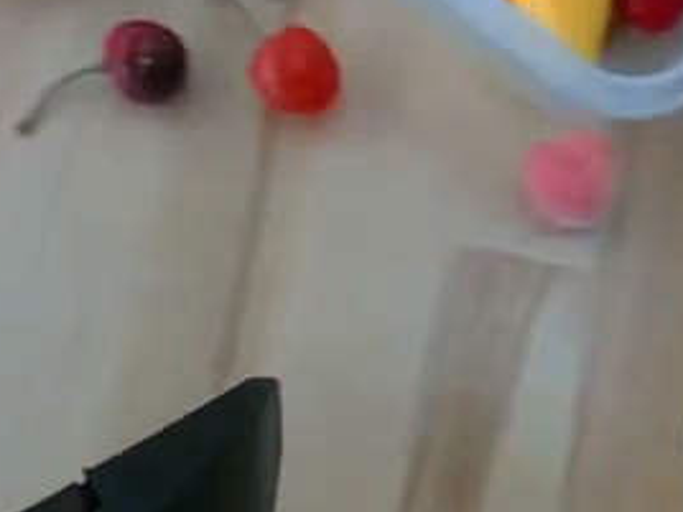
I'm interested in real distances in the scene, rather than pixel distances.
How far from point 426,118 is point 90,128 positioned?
0.324 ft

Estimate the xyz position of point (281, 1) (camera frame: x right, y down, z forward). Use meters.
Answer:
(-0.017, -0.077, 0.253)

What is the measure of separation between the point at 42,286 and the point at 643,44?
190mm

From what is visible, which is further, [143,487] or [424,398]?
[424,398]

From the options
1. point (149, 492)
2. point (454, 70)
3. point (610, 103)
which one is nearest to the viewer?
point (149, 492)

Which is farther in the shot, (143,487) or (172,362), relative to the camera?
(172,362)

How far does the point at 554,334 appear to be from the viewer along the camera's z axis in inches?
9.08

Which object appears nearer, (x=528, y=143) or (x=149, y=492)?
(x=149, y=492)

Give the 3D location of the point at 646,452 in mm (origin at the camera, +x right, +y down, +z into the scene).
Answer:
(86, 55, 224)

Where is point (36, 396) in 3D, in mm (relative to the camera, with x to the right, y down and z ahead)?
(-84, 39, 237)

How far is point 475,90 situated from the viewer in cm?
24.4

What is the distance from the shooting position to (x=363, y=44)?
0.249 meters

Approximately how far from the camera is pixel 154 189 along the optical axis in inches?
9.65

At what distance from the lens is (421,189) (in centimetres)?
24.0

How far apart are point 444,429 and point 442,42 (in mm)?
114

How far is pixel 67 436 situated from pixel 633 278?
166 millimetres

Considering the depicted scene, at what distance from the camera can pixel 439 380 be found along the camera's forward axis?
0.757ft

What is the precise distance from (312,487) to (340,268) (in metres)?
0.062

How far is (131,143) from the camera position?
0.813ft

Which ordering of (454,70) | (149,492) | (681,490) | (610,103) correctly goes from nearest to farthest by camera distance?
1. (149,492)
2. (610,103)
3. (681,490)
4. (454,70)

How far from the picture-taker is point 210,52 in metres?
0.251

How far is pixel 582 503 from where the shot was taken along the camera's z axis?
0.223 meters

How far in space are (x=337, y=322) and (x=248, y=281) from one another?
0.028 metres
